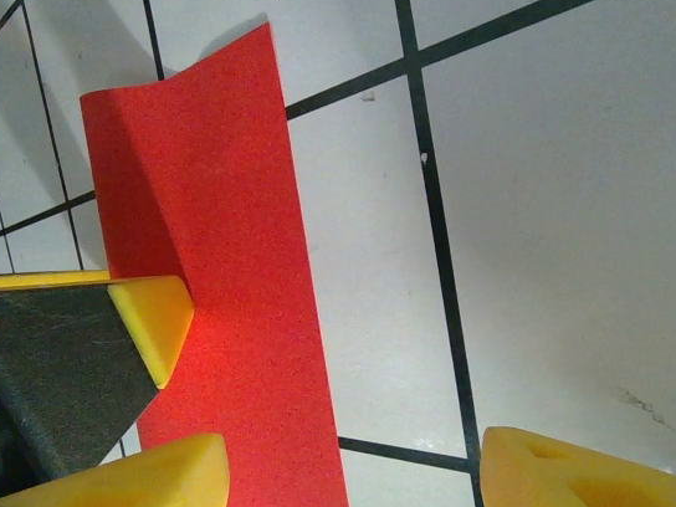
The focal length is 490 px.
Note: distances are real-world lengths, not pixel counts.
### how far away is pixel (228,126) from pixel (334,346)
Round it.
0.08 m

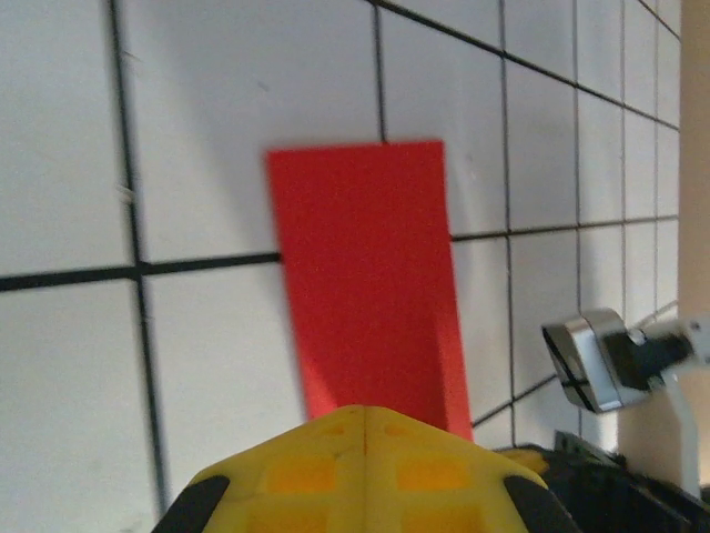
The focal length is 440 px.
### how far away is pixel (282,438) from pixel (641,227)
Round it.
0.46 m

